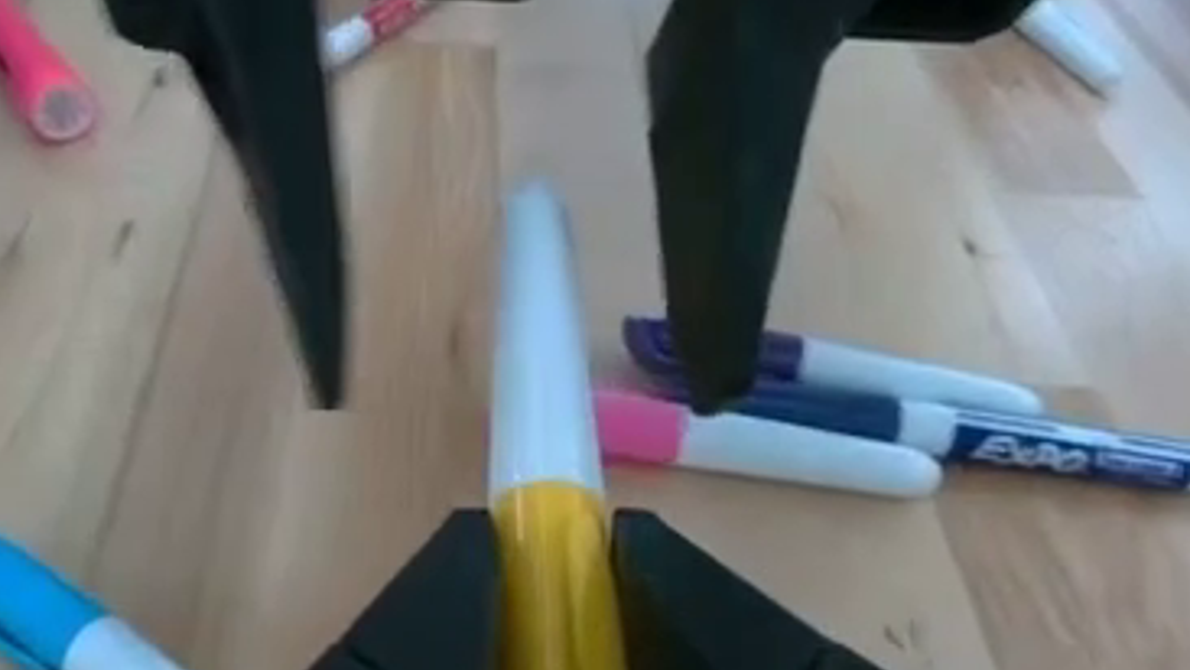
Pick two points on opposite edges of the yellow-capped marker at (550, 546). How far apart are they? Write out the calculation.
Physical span ~ 1.1 cm
Edge pixels: (499, 549), (610, 543)
Span in the image = sqrt((610 - 499)**2 + (549 - 543)**2) = 111 px
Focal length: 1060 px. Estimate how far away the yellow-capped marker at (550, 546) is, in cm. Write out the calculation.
Distance = focal length * physical span / span in the image = 1060 * 1.1 / 111 = 10.5 cm
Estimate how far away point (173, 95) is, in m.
0.312
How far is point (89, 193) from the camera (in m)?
0.277
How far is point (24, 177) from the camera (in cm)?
28.2
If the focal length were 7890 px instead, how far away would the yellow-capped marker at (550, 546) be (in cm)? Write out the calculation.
Distance = focal length * physical span / span in the image = 7890 * 1.1 / 111 = 78.2 cm
